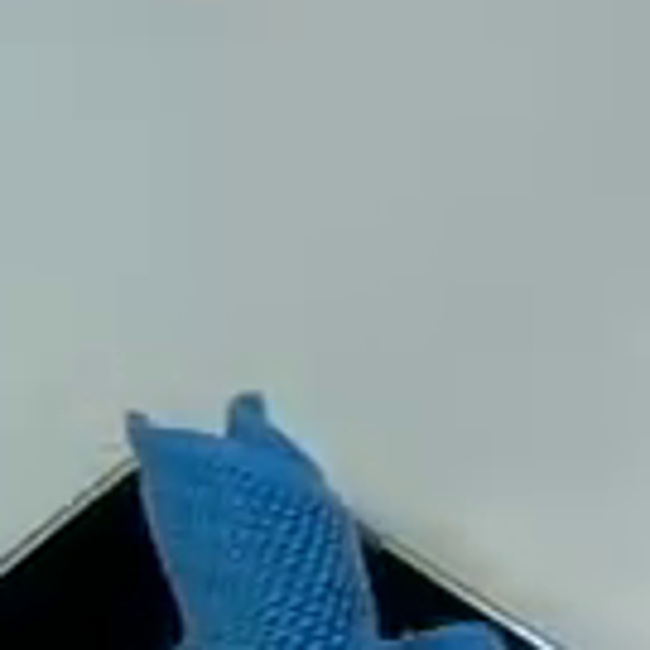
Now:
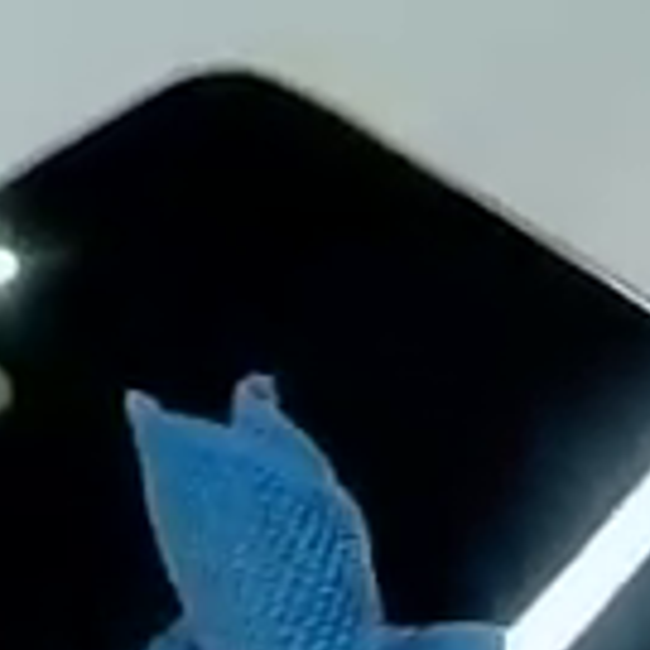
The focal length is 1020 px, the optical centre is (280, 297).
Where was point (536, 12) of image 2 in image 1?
[586, 292]
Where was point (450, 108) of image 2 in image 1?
[493, 466]
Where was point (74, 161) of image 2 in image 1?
[2, 586]
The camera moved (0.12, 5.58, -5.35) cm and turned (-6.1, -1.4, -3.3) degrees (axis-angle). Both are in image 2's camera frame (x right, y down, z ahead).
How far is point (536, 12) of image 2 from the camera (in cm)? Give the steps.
Match in image 1: (586, 292)
Lens distortion: too large to triangulate
Depth by eye ≈ 25.2 cm
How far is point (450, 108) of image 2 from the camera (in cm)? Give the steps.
Match in image 1: (493, 466)
Lens distortion: small
Corrected for the turn = (493, 466) rotated by (6.1, 1.4, 3.3) degrees = (509, 369)
Shift in y = 369 - 108 = 261 px
Pixels from centre = 369 - 297 = 72 px
Depth = (focal length * move down - pixels from centre * move ahead) / shift = (1020 * 5.58 - 72 * (-5.35)) / 261 = (5691.6 - (-385.2)) / 261 = 6076.8 / 261 = 23.3 cm
